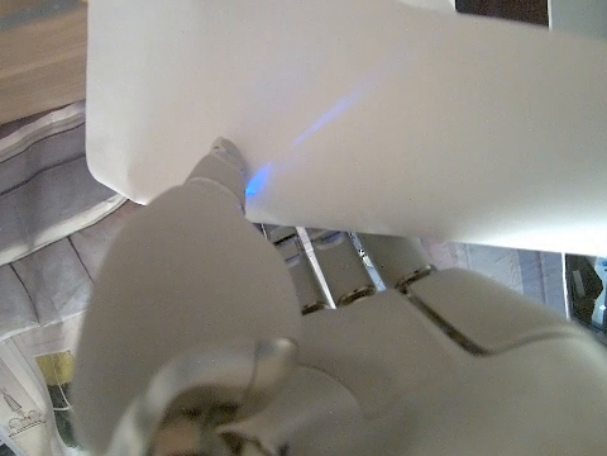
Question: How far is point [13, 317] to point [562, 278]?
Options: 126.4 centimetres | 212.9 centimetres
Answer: 126.4 centimetres

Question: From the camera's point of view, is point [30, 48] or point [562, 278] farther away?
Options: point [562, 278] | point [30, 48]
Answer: point [562, 278]

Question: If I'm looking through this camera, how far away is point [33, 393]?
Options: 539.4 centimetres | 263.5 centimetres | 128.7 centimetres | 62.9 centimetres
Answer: 62.9 centimetres

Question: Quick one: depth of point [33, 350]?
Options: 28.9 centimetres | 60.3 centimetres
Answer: 60.3 centimetres

